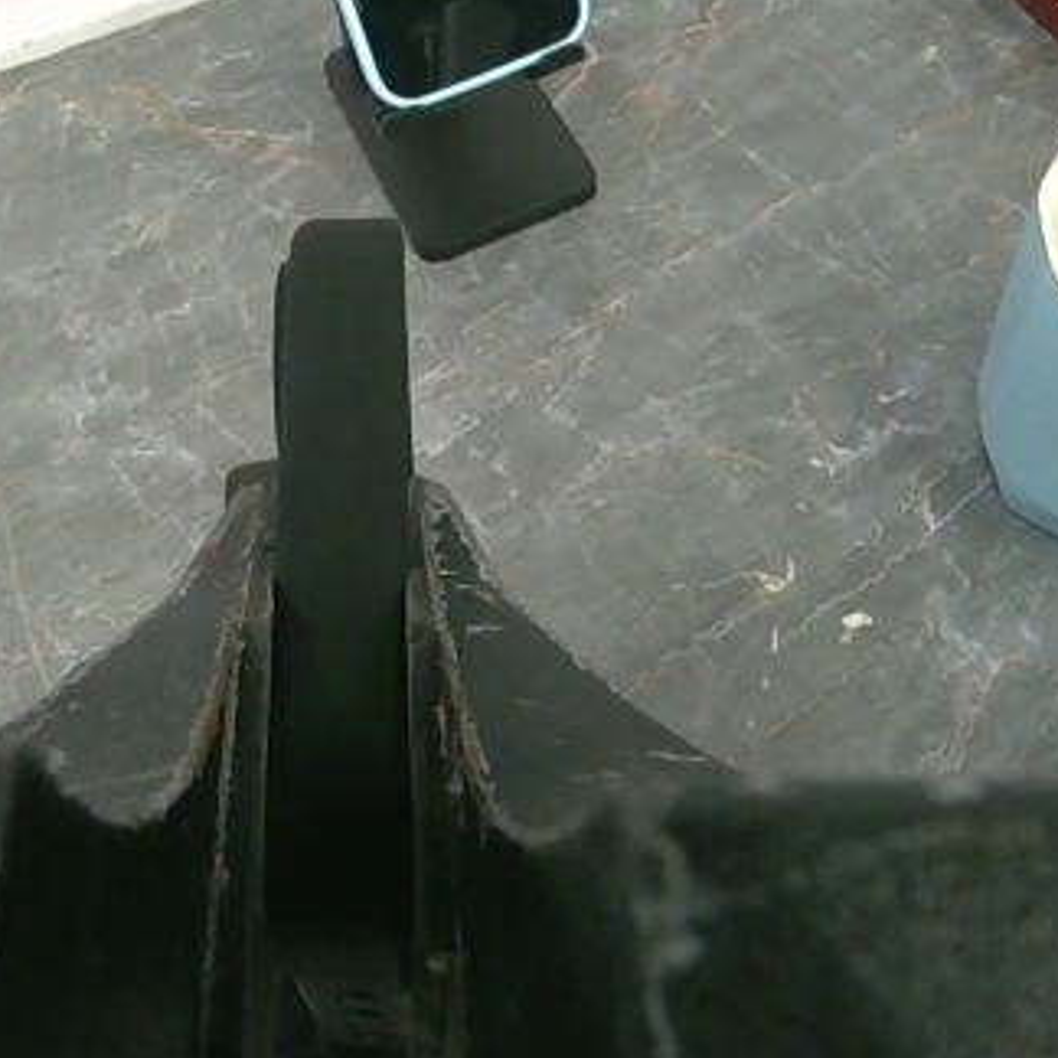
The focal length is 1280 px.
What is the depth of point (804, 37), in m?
0.484
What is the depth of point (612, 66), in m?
0.494
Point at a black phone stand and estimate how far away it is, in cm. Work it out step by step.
Location: (481, 168)
Edge pixels: (368, 155), (583, 152)
Apparent size = √((583 − 368)² + (155 − 152)²) = 215 px
Actual size ≈ 8.0 cm
Depth = focal length × actual size / apparent size = 1280 × 8.0 / 215 = 47.6 cm
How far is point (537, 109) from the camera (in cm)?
47.7
